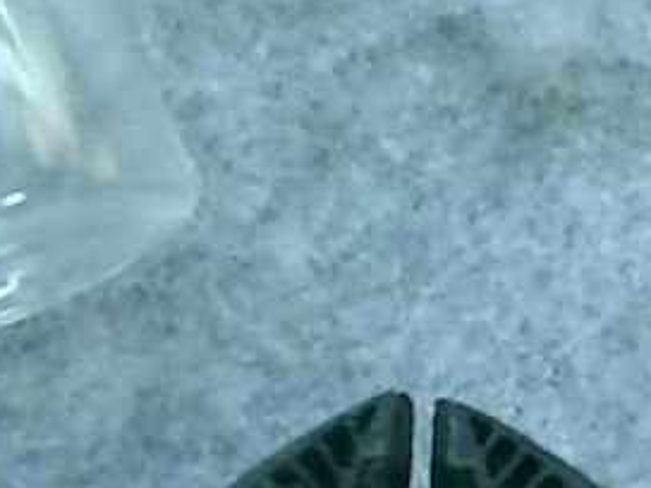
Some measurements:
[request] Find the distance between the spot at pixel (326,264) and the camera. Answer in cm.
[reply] 14.0
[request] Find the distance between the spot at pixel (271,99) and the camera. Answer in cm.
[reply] 14.4
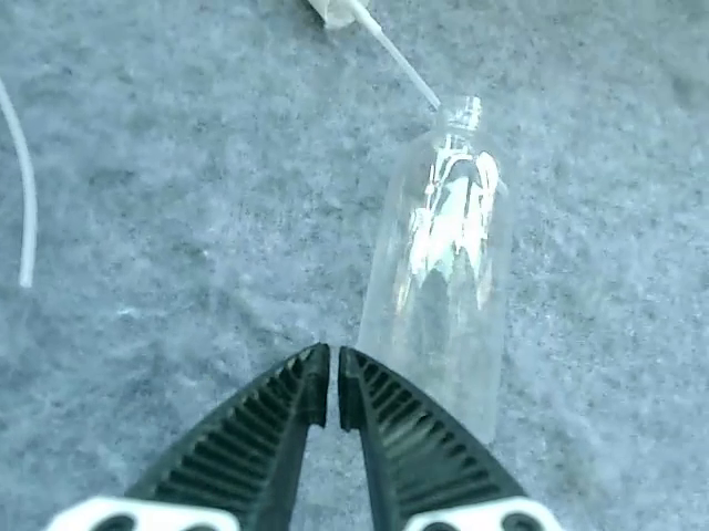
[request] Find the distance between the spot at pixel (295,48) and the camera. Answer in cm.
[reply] 19.9
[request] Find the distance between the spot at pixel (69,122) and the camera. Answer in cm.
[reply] 16.8
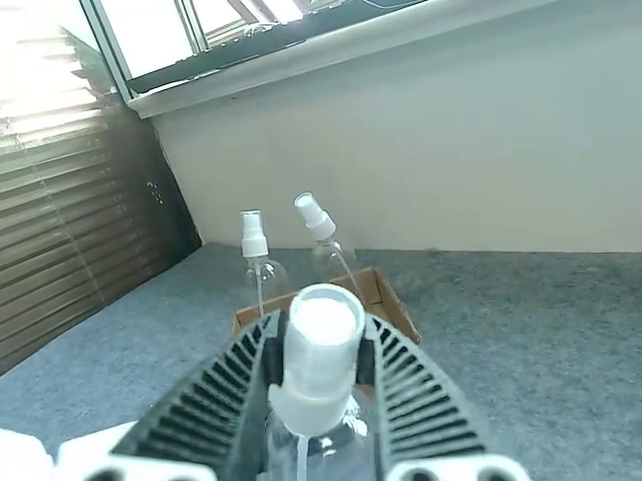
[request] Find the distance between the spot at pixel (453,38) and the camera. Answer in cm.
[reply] 42.7
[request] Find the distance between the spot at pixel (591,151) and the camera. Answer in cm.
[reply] 41.2
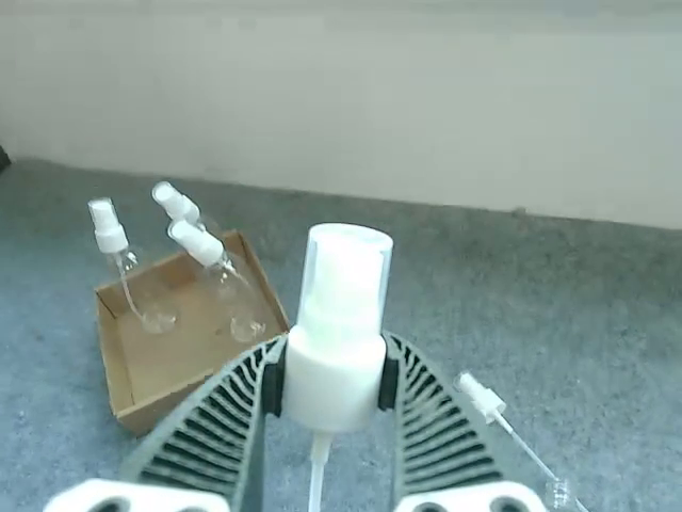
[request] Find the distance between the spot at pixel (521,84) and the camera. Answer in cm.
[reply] 42.7
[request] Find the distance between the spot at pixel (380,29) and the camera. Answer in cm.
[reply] 42.3
